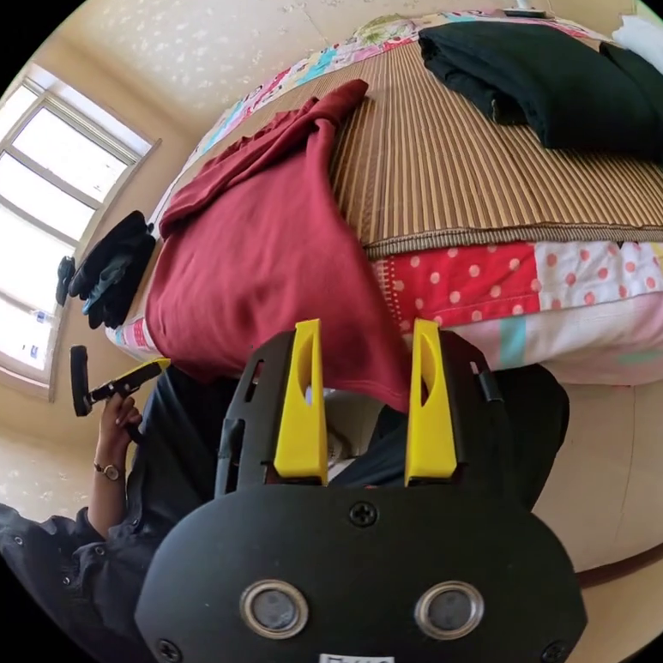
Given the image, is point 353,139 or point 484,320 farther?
point 353,139

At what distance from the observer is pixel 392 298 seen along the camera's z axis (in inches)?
5.63

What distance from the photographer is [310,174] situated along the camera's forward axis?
0.660 ft

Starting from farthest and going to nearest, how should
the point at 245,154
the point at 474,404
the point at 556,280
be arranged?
the point at 245,154 → the point at 556,280 → the point at 474,404

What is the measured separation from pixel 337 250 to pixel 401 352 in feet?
0.27

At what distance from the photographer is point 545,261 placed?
9.8 centimetres

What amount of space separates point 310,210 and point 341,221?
4.5cm

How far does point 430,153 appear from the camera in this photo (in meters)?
0.16

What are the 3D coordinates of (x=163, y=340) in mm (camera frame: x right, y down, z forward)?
(-263, 14, 330)

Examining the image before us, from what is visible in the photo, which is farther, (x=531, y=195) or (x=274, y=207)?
(x=274, y=207)

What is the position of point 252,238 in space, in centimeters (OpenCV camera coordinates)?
(-8.6, -9.7, 24.1)

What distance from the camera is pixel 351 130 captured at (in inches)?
9.21

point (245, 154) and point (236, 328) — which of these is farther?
point (245, 154)

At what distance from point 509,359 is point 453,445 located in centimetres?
9.6

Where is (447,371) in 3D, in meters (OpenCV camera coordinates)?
(0.043, 0.015, 0.082)

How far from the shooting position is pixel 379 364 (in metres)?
0.14

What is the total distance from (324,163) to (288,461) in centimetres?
23.6

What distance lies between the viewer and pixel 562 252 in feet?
0.30

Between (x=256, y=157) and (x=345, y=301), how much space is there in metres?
0.33

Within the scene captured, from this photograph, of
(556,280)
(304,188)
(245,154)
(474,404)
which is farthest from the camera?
(245,154)

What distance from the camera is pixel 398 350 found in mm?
138

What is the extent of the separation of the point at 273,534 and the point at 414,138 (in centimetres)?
28.1

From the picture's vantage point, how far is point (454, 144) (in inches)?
6.04
